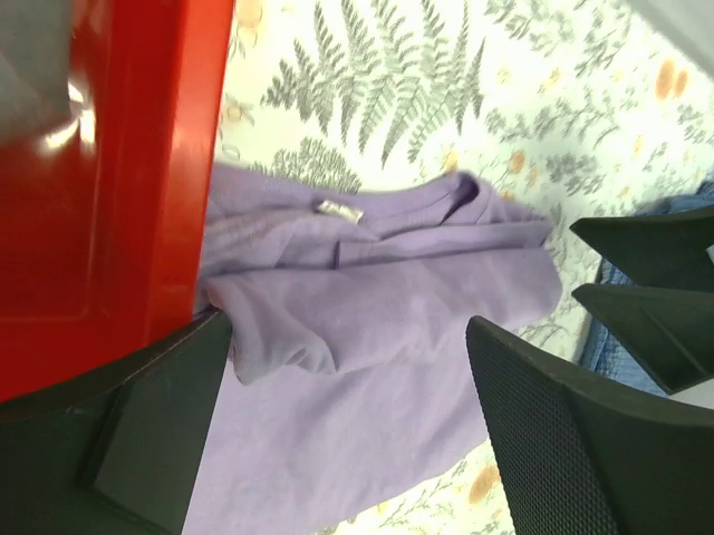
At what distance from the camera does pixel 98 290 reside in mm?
179

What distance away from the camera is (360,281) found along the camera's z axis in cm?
21.8

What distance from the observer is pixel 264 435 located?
24.3 centimetres

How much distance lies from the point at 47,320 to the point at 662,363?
323mm

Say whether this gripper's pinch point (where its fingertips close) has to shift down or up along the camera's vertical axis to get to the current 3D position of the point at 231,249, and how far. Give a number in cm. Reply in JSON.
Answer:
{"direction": "up", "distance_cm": 2.8}

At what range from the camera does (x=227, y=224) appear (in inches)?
7.49

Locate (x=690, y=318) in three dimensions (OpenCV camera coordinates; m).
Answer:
(0.191, 0.026, 0.241)

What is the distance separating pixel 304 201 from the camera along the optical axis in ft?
0.74

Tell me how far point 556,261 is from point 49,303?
39.5cm

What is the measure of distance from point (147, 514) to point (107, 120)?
0.14 meters

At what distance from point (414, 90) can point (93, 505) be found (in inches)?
9.71

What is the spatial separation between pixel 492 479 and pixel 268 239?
41.3 cm

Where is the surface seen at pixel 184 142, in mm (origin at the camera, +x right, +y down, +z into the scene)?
(-44, -35, 117)

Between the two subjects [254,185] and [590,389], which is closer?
[590,389]

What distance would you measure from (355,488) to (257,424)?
10.2 centimetres

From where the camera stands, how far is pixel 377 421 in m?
0.30

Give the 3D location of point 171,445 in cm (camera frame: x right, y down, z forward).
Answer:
(-4.2, 4.2, 10.4)

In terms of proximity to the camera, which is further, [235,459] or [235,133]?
[235,459]

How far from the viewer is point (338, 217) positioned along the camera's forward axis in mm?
236

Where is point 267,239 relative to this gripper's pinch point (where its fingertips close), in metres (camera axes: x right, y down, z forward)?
(-0.035, -0.033, 0.049)

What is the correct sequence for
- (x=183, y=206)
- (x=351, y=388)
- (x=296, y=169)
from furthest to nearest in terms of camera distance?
(x=351, y=388) > (x=296, y=169) > (x=183, y=206)

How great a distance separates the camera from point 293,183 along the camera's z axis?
22.1cm

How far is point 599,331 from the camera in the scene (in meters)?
0.49

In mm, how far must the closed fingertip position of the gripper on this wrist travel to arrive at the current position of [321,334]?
36

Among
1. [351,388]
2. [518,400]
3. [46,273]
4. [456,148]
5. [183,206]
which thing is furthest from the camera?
[456,148]

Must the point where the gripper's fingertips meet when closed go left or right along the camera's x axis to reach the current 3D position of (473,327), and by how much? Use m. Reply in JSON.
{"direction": "right", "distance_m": 0.042}
